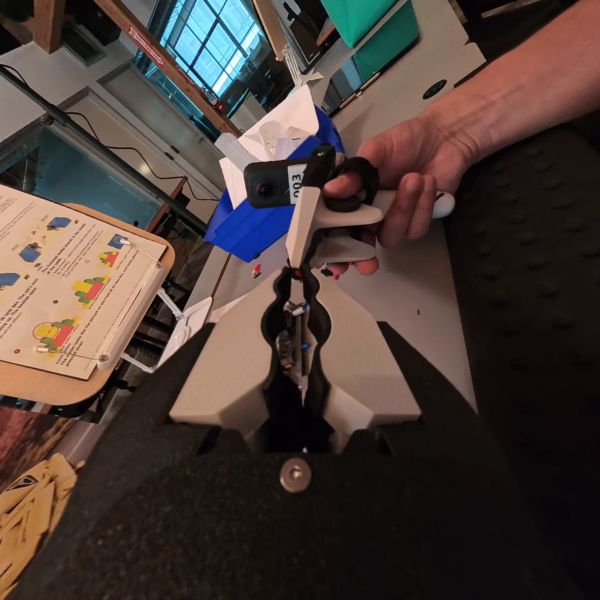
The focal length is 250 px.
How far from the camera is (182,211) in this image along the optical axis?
0.794m

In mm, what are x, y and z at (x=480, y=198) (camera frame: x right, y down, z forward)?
(155, -87, 215)

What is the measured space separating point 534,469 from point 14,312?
2.037ft

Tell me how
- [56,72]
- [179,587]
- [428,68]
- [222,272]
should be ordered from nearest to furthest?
[179,587]
[428,68]
[222,272]
[56,72]

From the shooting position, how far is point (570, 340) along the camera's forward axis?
133 millimetres

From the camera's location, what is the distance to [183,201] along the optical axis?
2076mm

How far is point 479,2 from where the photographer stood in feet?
2.704

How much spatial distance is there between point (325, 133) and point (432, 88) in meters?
0.179

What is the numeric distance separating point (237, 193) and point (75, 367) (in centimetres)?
44.5

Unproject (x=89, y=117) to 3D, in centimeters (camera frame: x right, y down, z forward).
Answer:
(-315.7, -273.5, 377.6)

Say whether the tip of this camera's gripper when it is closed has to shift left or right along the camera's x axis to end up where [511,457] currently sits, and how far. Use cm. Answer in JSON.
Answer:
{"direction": "right", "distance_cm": 10.7}

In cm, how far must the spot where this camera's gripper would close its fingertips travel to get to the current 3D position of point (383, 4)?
121.6

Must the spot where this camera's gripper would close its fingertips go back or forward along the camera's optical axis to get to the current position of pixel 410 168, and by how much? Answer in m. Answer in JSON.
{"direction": "forward", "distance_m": 0.062}

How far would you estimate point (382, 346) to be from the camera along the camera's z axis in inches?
3.37

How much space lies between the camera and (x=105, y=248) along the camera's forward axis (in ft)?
1.585

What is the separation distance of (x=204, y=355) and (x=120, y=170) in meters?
5.155

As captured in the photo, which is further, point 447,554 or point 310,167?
point 310,167

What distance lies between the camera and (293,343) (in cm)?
30.7

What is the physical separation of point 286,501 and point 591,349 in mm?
170

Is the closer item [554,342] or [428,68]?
[554,342]

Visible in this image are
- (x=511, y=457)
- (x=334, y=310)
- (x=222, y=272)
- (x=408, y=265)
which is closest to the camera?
(x=334, y=310)

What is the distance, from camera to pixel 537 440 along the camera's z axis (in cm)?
12.4

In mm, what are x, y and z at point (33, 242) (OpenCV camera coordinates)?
(-465, -100, 440)

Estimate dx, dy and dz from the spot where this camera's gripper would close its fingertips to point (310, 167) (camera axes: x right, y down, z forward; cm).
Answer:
(0.7, -8.1, 2.9)

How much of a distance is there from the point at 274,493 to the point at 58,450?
1.468ft

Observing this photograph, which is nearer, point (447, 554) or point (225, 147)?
point (447, 554)

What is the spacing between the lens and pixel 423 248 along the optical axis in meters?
0.255
